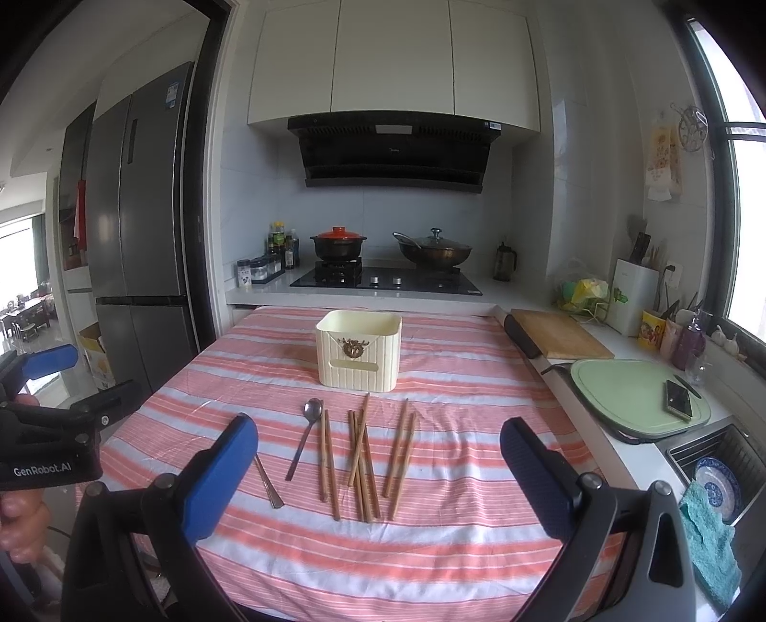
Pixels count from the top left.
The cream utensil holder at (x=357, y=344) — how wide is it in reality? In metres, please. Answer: 0.158 m
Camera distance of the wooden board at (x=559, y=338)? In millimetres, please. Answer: 658 mm
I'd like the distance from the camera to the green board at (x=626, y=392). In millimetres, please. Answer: 425 mm
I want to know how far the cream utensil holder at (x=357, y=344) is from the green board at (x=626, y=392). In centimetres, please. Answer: 55.9 cm
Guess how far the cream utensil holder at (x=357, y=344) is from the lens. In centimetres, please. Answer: 54.0 cm
